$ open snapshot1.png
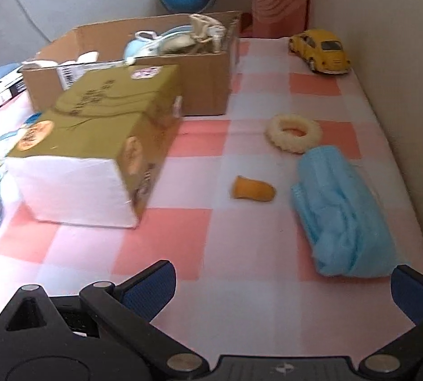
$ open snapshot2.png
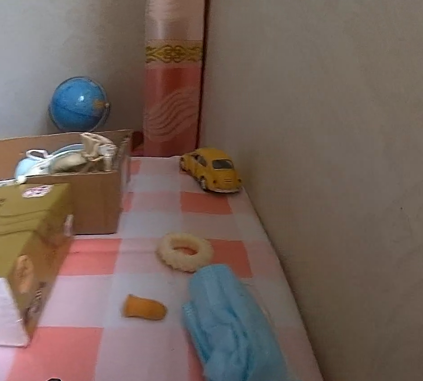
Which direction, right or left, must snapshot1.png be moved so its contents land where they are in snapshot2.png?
left
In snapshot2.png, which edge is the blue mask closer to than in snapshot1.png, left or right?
left
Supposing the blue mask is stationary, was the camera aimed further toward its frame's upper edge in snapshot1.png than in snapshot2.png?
no
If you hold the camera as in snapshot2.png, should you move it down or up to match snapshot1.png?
down
